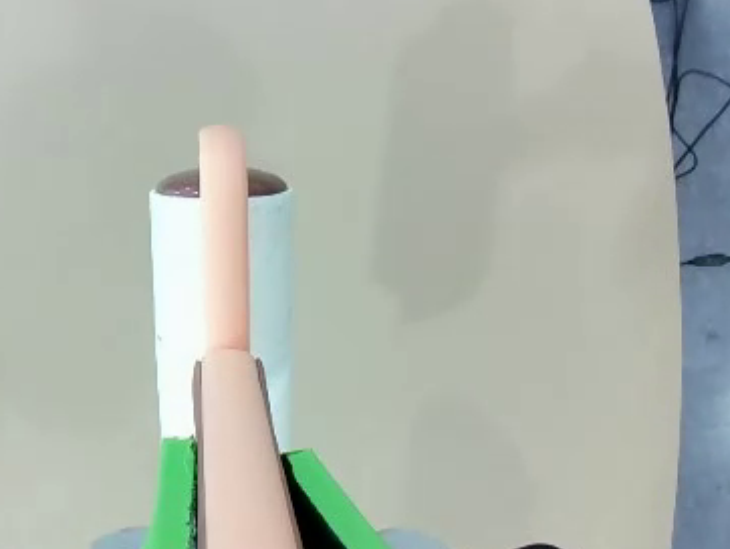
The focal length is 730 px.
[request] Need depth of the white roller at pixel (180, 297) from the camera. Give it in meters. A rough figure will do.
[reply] 0.20 m.
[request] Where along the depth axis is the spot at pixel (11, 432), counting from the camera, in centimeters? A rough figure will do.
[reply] 44 cm.
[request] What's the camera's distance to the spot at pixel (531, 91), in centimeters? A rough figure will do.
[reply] 36 cm.
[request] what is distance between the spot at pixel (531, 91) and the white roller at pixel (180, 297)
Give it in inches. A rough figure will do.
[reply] 9 in.
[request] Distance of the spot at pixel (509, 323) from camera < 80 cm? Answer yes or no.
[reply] Yes.
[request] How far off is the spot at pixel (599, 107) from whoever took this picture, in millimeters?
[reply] 348 mm.
